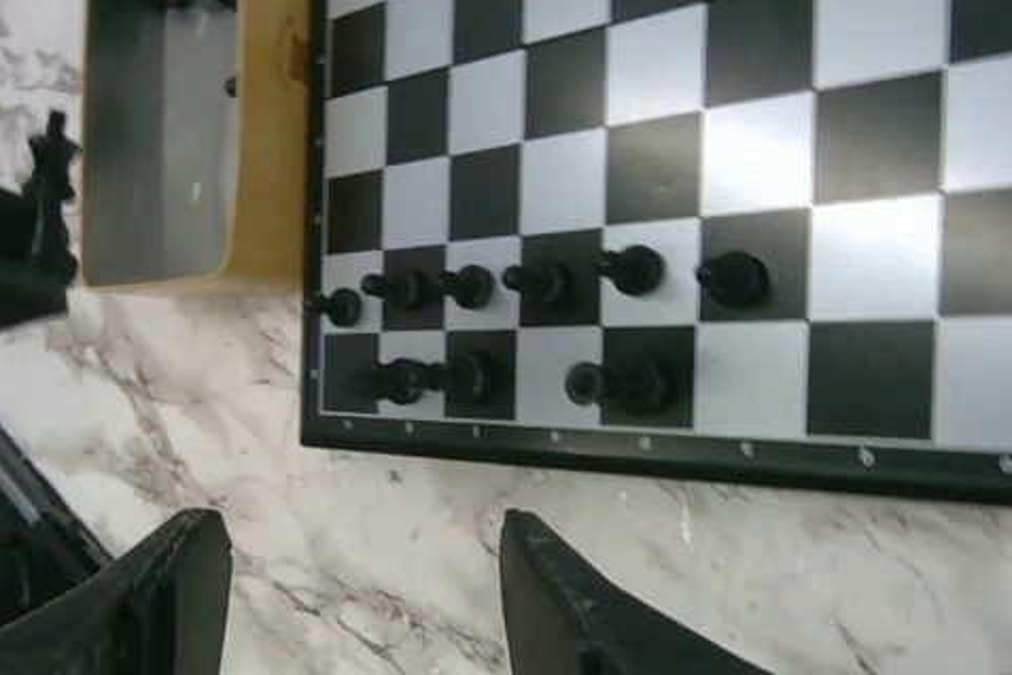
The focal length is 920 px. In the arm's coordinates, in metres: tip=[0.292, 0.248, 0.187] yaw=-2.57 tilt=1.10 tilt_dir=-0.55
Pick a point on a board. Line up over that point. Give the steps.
Board: at (841, 85)
Going straight down, the gripper lands at: (747, 496)
Offset right in the picture ≈ 0.037 m
Offset up in the picture ≈ 0.111 m
Picture right, in the arm's axes = (cos(yaw), sin(yaw)) = (cos(-2.57), sin(-2.57)) = (-0.841, -0.541)
Picture up, in the arm's axes = (-sin(yaw), cos(yaw)) = (0.541, -0.841)
Move = offset right * picture right + offset up * picture up = 0.037 * (-0.841, -0.541) + 0.111 * (0.541, -0.841) = (0.029, -0.113) m
New position = tip + move = (0.292, 0.248) + (0.029, -0.113) = (0.321, 0.135) m
Distance to move = sqrt(0.029^2 + (-0.113)^2) = 0.117 m
Already lined up (within 0.02 m)? 0.117 >= 0.02, so no
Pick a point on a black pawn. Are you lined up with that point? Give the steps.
Black pawn: at (629, 266)
Going straight down, the gripper lands at: (747, 496)
Offset right in the picture ≈ -0.025 m
Offset up in the picture ≈ 0.071 m
Picture right, in the arm's axes = (cos(yaw), sin(yaw)) = (cos(-2.57), sin(-2.57)) = (-0.841, -0.541)
Picture up, in the arm's axes = (-sin(yaw), cos(yaw)) = (0.541, -0.841)
Move = offset right * picture right + offset up * picture up = -0.025 * (-0.841, -0.541) + 0.071 * (0.541, -0.841) = (0.059, -0.046) m
New position = tip + move = (0.292, 0.248) + (0.059, -0.046) = (0.351, 0.202) m
Distance to move = sqrt(0.059^2 + (-0.046)^2) = 0.075 m
Lined up (within 0.02 m)? 0.075 >= 0.02, so no
